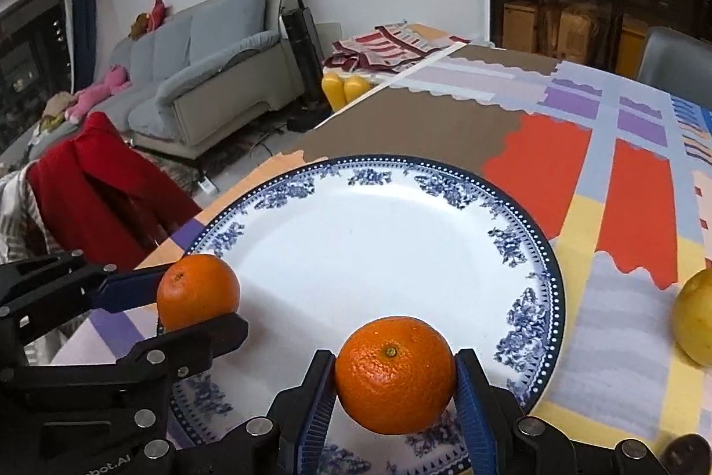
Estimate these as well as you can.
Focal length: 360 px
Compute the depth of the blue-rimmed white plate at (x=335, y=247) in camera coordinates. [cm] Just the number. 20.5
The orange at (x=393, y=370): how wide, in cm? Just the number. 3.6
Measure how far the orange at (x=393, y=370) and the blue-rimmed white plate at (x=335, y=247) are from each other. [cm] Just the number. 12.0
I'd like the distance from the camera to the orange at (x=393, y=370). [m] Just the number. 0.097
